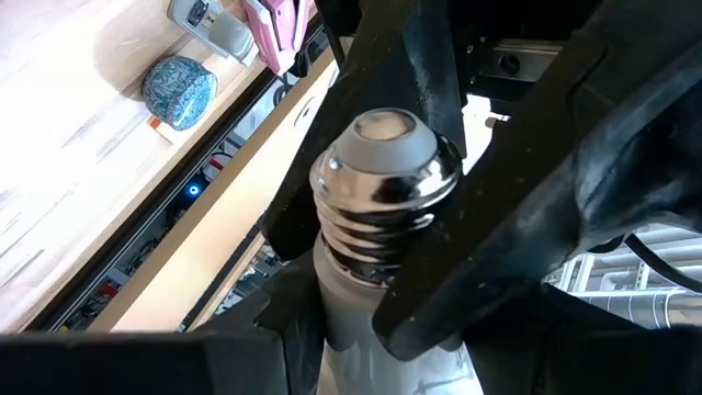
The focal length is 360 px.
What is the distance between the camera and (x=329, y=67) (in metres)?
0.680

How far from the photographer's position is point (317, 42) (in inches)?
24.11

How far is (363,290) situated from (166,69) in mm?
298

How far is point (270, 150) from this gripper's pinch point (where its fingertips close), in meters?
0.597

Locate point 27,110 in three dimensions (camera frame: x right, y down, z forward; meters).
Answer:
(-0.197, -0.054, 0.217)

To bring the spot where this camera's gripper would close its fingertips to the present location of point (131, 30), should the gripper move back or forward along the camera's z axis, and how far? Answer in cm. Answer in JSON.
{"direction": "forward", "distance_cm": 14.1}

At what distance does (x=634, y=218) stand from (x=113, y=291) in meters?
0.552

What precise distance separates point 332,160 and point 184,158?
18.00 inches

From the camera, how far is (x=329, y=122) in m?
0.082

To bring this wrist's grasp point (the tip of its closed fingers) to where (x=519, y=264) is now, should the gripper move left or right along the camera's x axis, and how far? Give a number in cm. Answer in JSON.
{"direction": "right", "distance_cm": 1.8}

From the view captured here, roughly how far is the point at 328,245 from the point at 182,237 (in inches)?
19.96

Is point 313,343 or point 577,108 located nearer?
point 577,108

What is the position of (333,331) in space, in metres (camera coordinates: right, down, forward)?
(-0.003, 0.030, 0.081)

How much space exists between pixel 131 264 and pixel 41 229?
18.4 centimetres

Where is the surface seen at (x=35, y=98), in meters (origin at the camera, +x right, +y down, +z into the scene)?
(-0.191, -0.061, 0.216)

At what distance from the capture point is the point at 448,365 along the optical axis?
84 millimetres

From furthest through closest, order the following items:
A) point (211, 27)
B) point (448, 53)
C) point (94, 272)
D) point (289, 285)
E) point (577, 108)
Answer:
point (94, 272) > point (211, 27) > point (448, 53) > point (289, 285) > point (577, 108)

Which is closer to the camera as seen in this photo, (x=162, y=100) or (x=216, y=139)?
(x=162, y=100)

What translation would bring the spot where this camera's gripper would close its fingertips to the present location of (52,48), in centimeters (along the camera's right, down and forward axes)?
(-18.3, -10.5, 9.6)

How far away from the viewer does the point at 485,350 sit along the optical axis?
0.262 ft

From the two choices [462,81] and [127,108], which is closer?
[462,81]

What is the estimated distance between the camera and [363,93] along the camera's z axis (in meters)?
0.081

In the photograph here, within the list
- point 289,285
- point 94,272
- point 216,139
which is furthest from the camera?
point 216,139

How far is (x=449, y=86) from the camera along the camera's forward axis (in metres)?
0.108

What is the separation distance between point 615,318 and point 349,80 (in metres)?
0.071

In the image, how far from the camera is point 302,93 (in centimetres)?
63.3

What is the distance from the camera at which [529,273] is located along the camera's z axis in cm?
6.4
